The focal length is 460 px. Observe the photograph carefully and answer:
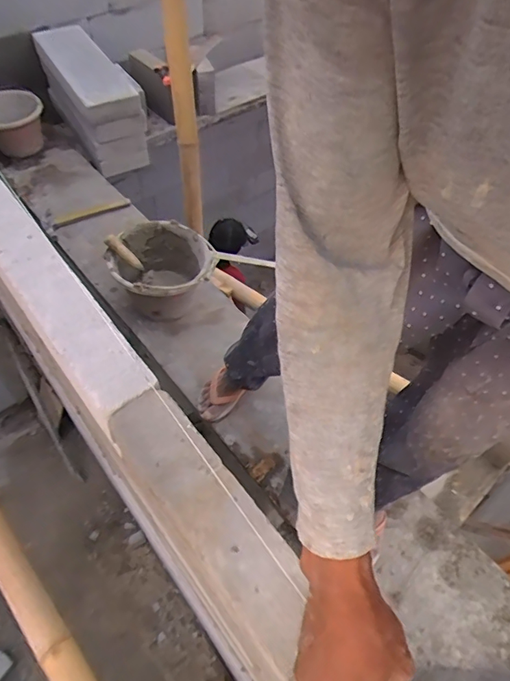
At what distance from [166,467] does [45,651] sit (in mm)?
893

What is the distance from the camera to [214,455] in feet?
1.63

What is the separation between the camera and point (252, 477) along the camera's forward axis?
46.74 inches

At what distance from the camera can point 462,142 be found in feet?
0.76

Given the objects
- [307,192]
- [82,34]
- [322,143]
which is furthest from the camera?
[82,34]

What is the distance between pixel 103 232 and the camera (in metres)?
1.70

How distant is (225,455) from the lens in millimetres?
1202

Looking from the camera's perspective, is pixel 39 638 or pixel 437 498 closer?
pixel 39 638

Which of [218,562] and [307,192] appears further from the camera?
[218,562]

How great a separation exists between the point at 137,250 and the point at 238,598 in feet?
3.91

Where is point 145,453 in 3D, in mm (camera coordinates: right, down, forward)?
(-117, 121, 494)

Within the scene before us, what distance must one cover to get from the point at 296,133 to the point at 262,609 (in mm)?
393

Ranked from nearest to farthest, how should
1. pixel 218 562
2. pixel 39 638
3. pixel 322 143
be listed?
pixel 322 143
pixel 218 562
pixel 39 638

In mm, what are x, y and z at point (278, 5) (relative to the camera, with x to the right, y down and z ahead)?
(13, -182, 251)

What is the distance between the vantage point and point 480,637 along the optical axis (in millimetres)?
999

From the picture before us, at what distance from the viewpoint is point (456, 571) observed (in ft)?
3.52

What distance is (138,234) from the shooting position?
4.556 ft

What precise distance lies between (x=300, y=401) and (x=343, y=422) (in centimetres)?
3.3

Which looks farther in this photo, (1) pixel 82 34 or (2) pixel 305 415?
(1) pixel 82 34

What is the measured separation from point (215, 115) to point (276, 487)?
6.095 ft

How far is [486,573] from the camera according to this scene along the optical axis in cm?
106.7

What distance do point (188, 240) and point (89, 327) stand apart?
2.988 ft

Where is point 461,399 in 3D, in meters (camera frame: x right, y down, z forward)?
(0.285, 0.082, 0.637)
